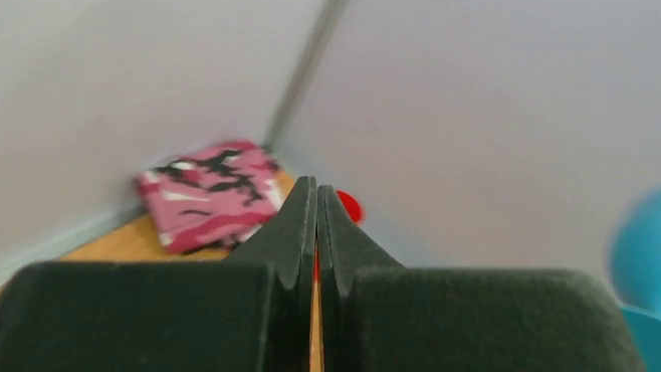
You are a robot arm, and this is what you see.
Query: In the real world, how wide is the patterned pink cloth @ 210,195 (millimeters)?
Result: The patterned pink cloth @ 210,195 is roughly 235 mm across.
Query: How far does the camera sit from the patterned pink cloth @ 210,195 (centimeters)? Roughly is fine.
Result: Seen from the camera, the patterned pink cloth @ 210,195 lies at a depth of 77 cm.
